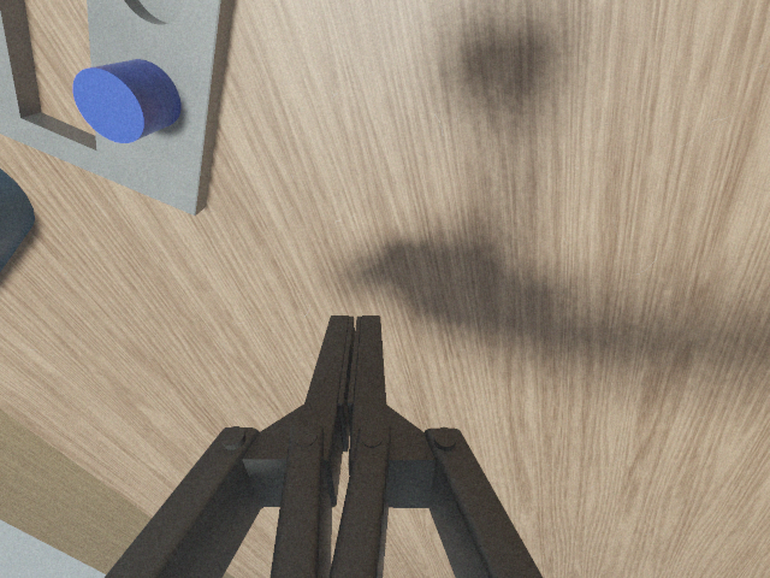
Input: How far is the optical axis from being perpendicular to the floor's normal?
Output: 52°
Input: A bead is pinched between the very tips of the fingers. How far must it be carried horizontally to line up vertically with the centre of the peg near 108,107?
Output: 109 mm
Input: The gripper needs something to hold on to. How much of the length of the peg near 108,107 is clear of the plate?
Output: 24 mm
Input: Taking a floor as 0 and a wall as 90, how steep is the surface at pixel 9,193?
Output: 90°
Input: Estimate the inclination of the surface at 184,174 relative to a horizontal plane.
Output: 0°
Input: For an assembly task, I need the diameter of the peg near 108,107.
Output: 24 mm
